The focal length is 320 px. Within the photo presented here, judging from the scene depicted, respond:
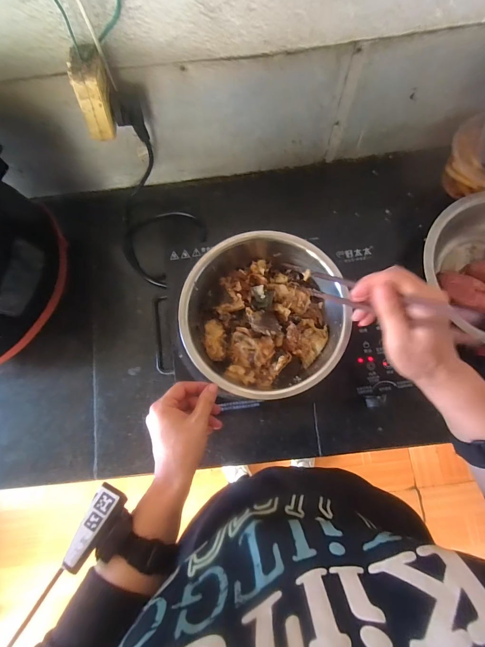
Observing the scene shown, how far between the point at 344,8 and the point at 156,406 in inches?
20.12

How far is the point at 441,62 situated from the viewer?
0.450 meters

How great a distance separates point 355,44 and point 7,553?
5.809 feet

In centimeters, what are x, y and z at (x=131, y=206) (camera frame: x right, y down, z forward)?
(-21.7, -23.0, 63.2)

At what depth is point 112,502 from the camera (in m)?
0.308

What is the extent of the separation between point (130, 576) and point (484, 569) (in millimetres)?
281

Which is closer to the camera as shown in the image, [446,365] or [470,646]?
[470,646]

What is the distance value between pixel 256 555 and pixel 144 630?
0.088 metres

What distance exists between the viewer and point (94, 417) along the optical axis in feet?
1.783

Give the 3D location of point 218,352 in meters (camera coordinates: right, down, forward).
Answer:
(-0.034, 0.040, 0.441)

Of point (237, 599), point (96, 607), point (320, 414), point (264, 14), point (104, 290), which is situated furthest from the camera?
point (104, 290)

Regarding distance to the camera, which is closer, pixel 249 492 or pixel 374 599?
pixel 374 599

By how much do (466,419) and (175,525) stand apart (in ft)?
0.991

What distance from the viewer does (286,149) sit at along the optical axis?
0.578 metres

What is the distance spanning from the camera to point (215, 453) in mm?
532

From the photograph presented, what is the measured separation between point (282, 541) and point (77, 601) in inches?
7.74

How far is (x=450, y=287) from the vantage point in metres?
0.522

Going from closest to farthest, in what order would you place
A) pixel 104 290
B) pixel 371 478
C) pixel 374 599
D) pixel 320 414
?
pixel 374 599, pixel 320 414, pixel 104 290, pixel 371 478

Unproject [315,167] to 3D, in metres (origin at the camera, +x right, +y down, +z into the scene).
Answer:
(0.140, -0.302, 0.622)

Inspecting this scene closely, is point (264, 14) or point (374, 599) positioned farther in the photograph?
point (264, 14)

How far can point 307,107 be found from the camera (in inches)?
19.55

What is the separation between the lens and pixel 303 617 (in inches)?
7.76

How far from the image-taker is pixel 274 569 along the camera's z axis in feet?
0.781
